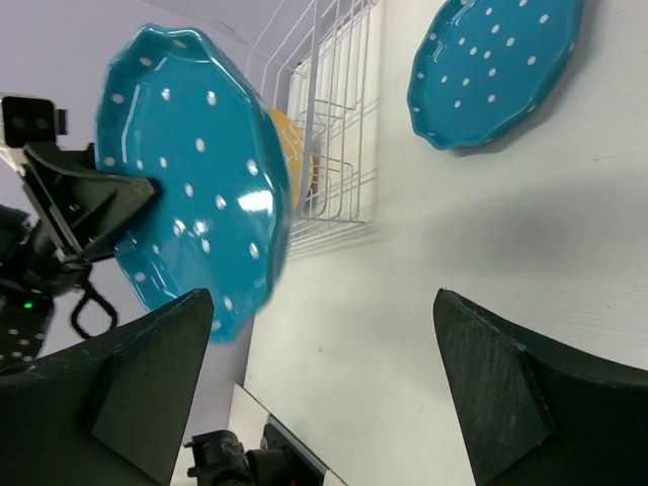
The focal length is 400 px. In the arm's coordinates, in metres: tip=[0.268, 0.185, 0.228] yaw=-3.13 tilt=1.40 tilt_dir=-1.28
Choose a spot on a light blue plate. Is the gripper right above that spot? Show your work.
Light blue plate: at (183, 122)
Spot straight below the gripper: (626, 341)
Gap right in the image ≈ -0.079 m
Gap up in the image ≈ 0.117 m
Image right, in the arm's axes = (cos(yaw), sin(yaw)) = (cos(-3.13), sin(-3.13)) = (-1.000, -0.012)
Image up, in the arm's axes = (-sin(yaw), cos(yaw)) = (0.012, -1.000)
Move = gap right * image right + gap up * image up = -0.079 * (-1.000, -0.012) + 0.117 * (0.012, -1.000) = (0.080, -0.116) m
New position = tip + move = (0.268, 0.185) + (0.080, -0.116) = (0.348, 0.069) m
Distance to move = sqrt(0.080^2 + (-0.116)^2) = 0.141 m
Lined up (within 0.02 m)? 0.141 >= 0.02, so no
